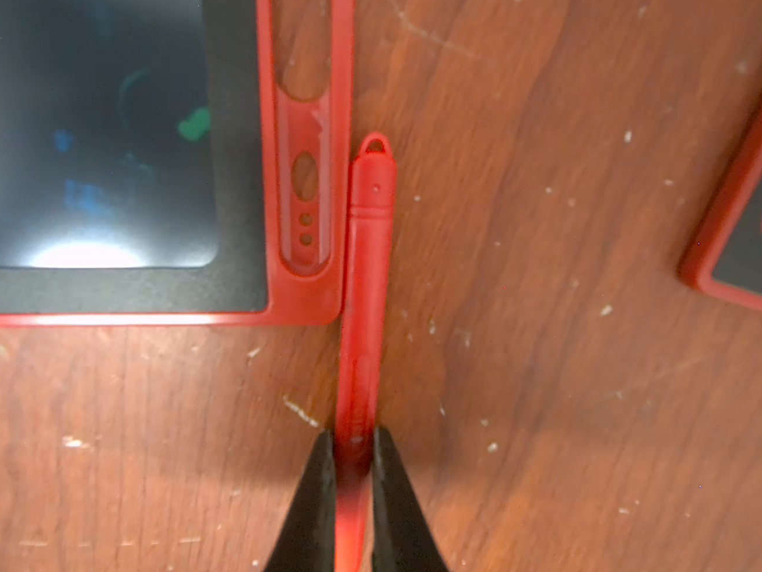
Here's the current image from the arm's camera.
I need the distance from the fingertips to the red stylus near (373,167). Answer in cm.
Answer:
6.6
Needed: the hand-frame displacement taking the fingertips to the tablet near (55,159). Answer in cm.
Answer:
left by 5.5, up by 6.8 and forward by 0.4
